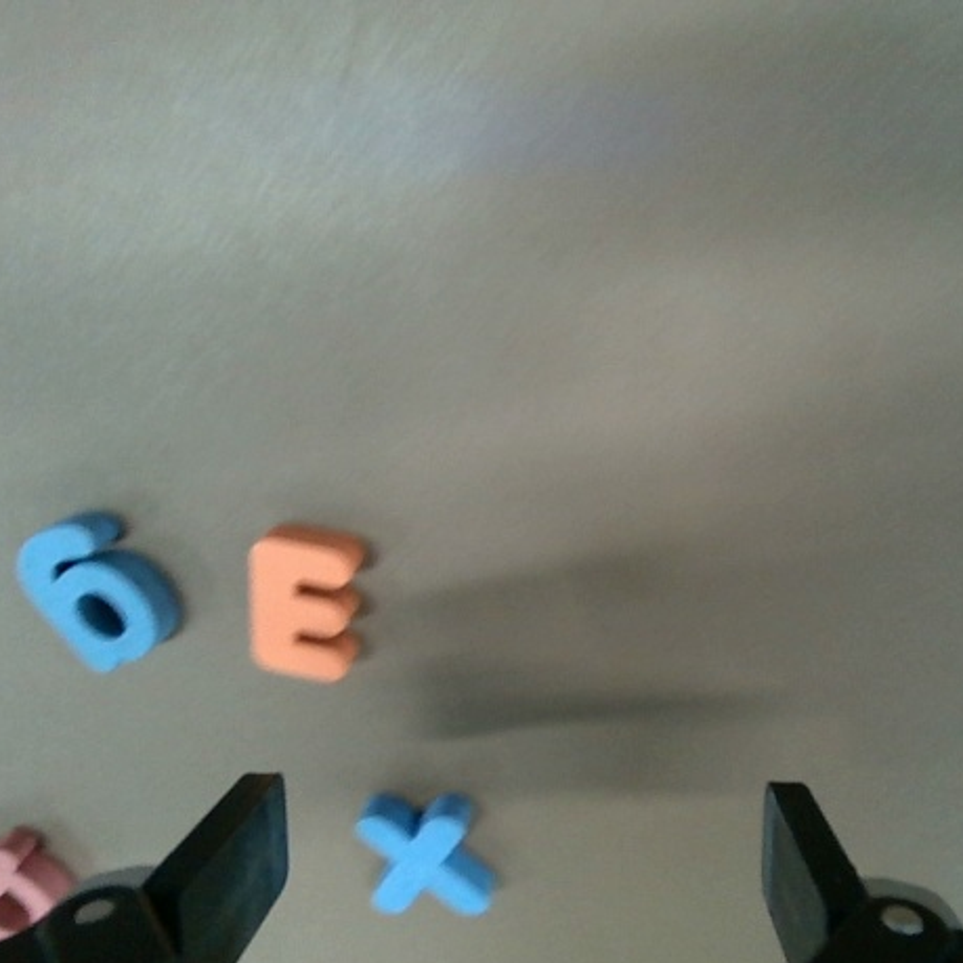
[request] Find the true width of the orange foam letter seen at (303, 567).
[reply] 22 mm
